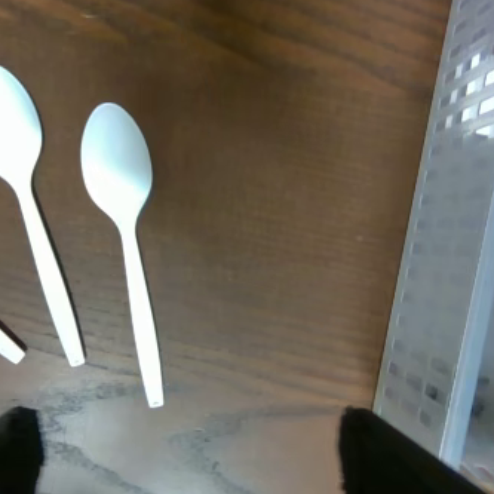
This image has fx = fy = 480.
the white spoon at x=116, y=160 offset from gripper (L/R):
Left by 3.7 cm
